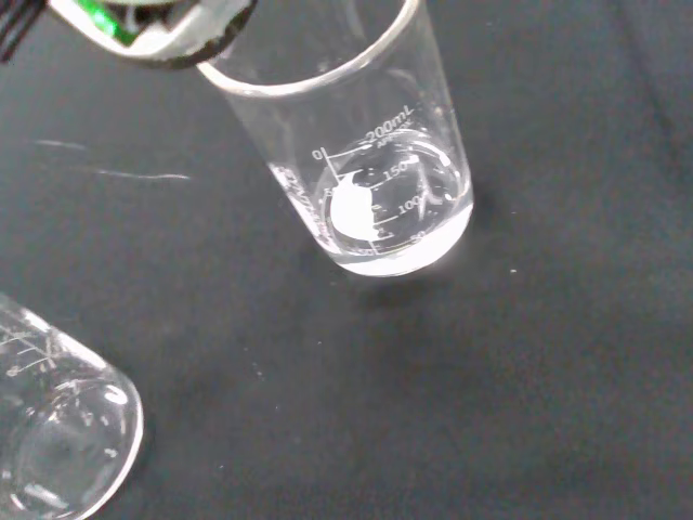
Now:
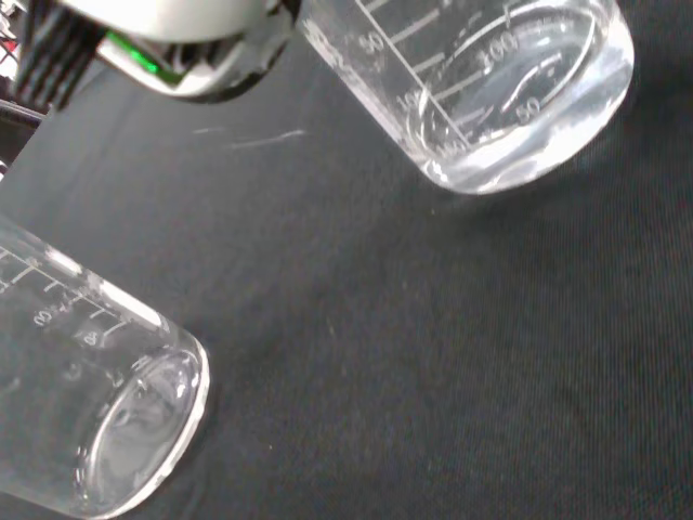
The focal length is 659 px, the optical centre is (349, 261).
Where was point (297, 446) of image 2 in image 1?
[246, 465]
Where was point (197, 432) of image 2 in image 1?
[139, 454]
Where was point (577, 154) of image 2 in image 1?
[440, 258]
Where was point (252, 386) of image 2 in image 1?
[189, 415]
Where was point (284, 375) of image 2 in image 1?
[220, 407]
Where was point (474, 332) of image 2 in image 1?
[380, 383]
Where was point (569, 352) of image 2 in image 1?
[445, 402]
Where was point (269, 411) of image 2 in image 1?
[211, 437]
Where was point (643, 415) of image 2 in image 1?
[493, 444]
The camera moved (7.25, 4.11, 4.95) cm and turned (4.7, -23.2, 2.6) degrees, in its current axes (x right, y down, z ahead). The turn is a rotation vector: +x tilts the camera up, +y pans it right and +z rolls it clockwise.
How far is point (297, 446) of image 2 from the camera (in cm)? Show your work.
In image 1: (246, 465)
Lens distortion: small
Corrected for the turn = (246, 465) rotated by (-4.7, 23.2, -2.6) degrees = (530, 530)
Parallax in x = 530 − 297 = 233 px
Pixels from centre = 530 − 349 = 181 px
Depth = (focal length × move right − pixels from centre × move ahead) ÷ parallax = (659 × 7.25 − 181 × 4.95) ÷ 233 = (4777.75 − 895.95) ÷ 233 = 3881.8 ÷ 233 = 16.7 cm
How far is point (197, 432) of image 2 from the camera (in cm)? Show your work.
In image 1: (139, 454)
Lens distortion: small
Corrected for the turn = (139, 454) rotated by (-4.7, 23.2, -2.6) degrees = (421, 509)
Parallax in x = 421 − 197 = 224 px
Pixels from centre = 421 − 349 = 72 px
Depth = (focal length × move right − pixels from centre × move ahead) ÷ parallax = (659 × 7.25 − 72 × 4.95) ÷ 224 = (4777.75 − 356.4) ÷ 224 = 4421.35 ÷ 224 = 19.7 cm
